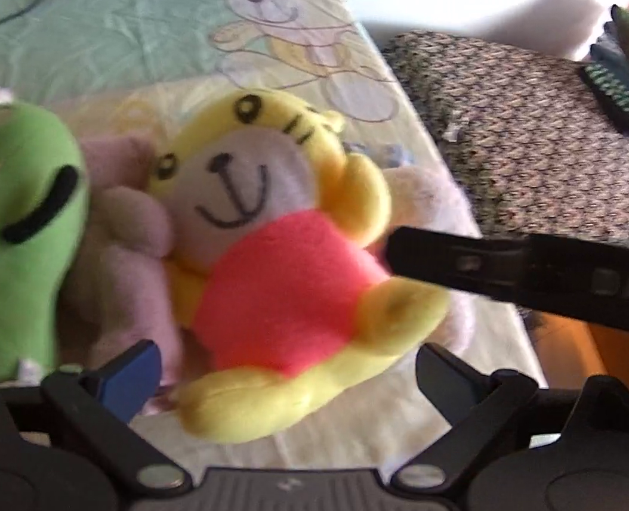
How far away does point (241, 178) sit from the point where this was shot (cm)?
It's about 21.2 cm away.
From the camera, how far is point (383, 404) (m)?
Somewhere near 0.254 m.
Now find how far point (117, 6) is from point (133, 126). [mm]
About 172 mm, straight-line.
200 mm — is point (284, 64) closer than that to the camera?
no
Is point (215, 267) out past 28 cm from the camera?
no
